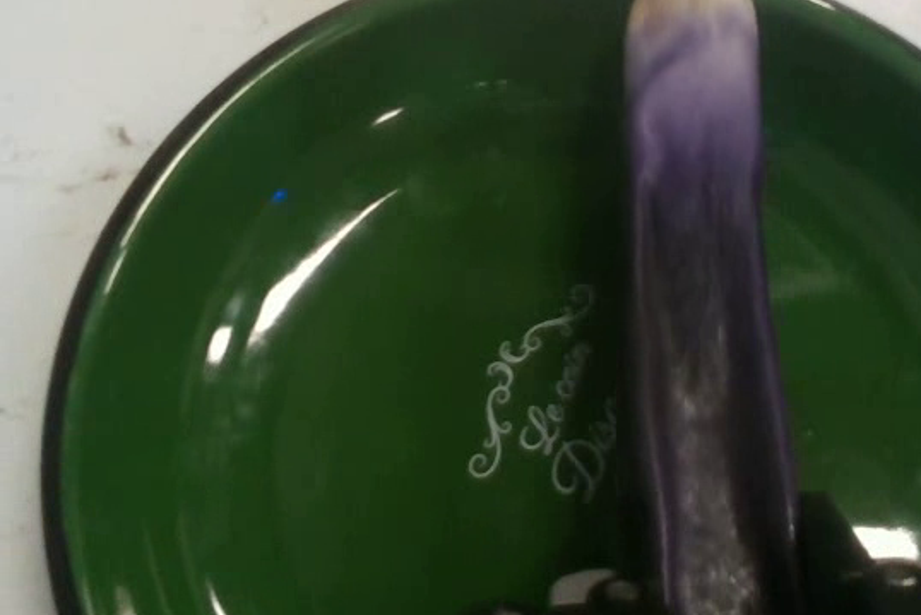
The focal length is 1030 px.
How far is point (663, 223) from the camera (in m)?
0.196
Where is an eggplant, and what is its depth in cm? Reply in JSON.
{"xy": [695, 381], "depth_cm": 18.5}
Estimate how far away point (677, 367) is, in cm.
18.6
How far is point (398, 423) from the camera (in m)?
0.236
